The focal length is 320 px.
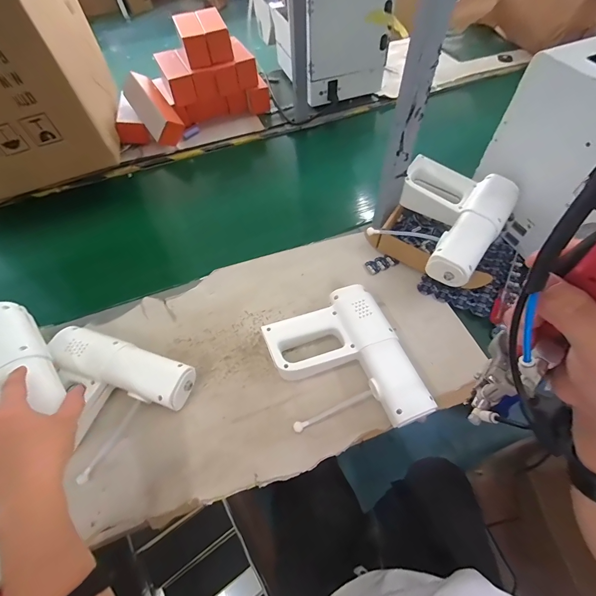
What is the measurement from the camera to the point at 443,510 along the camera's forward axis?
2.021 feet

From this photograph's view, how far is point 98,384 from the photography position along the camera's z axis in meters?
0.451

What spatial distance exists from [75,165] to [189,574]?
1078 millimetres

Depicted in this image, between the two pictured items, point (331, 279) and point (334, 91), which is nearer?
point (331, 279)

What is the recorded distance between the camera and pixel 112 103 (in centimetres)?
82.2

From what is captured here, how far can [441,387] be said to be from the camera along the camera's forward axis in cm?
47.4

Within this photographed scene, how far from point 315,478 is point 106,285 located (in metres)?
0.643

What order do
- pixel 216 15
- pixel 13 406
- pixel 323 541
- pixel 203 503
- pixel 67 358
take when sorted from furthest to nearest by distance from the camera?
pixel 216 15 > pixel 323 541 > pixel 67 358 > pixel 203 503 > pixel 13 406

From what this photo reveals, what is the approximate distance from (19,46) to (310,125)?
60.1 cm

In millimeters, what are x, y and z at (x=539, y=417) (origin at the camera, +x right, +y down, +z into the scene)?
(215, 107, 285)

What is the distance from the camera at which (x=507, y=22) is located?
101.9 centimetres

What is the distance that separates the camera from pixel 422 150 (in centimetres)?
141.6

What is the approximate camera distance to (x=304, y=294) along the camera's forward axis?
573mm

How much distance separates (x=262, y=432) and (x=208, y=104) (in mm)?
828

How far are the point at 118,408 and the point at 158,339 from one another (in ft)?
0.381

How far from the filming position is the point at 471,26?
1.092 m

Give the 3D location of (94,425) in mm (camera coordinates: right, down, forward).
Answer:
(-302, 189, 476)

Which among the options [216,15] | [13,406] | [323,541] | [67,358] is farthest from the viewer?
[216,15]

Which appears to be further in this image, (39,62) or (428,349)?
(39,62)

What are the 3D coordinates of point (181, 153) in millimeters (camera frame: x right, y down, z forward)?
(-299, -373, 824)

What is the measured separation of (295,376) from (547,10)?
1286 millimetres

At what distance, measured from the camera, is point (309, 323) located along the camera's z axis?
1.609 ft

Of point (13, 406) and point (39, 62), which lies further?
point (39, 62)
